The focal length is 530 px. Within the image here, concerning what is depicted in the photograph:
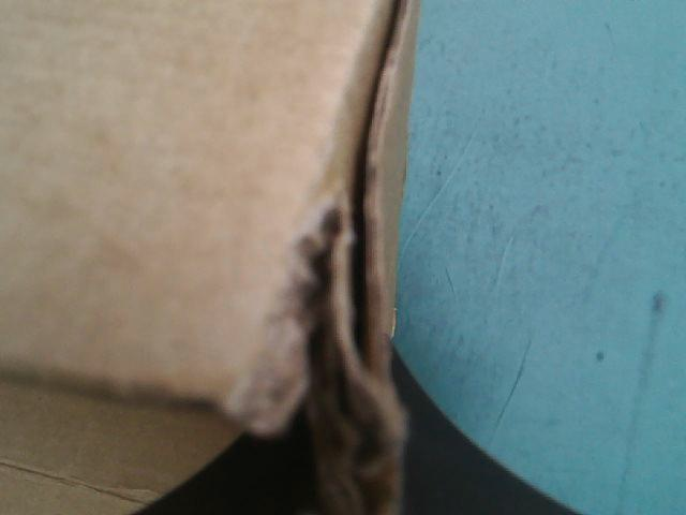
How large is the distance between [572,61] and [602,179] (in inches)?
2.53

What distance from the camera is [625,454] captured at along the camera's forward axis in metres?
0.24

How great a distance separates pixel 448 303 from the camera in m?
0.26

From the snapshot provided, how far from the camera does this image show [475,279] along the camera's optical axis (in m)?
0.26

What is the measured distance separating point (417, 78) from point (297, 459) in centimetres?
24.3

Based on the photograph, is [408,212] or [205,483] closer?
[205,483]

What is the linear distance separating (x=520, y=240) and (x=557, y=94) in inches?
3.11

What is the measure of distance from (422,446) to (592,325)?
20.6cm

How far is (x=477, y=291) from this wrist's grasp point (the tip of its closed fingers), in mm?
152

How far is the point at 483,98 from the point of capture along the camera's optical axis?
277 millimetres

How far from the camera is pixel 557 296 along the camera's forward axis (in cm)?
25.5

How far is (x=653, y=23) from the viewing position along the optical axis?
276 millimetres

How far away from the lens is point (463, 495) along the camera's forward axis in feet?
0.21

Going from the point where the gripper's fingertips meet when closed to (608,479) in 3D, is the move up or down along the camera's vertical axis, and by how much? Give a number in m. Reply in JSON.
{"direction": "down", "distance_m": 0.078}

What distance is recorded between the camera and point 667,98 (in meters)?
0.27

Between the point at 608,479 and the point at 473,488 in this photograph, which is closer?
the point at 473,488

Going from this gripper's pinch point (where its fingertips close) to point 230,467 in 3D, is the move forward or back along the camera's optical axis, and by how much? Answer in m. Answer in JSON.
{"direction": "back", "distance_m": 0.051}

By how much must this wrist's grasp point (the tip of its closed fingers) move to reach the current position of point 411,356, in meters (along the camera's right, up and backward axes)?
(0.032, -0.028, -0.135)

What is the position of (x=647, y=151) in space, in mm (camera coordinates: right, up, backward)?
(151, 40, -264)

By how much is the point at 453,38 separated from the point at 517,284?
135 millimetres

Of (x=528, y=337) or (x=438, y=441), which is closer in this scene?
(x=438, y=441)

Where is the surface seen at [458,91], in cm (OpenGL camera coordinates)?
(6.1, 7.4, -27.9)

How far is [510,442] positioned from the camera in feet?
0.81

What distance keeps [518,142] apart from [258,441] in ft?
0.75

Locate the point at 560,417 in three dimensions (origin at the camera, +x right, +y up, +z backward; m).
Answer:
(0.100, -0.085, -0.246)
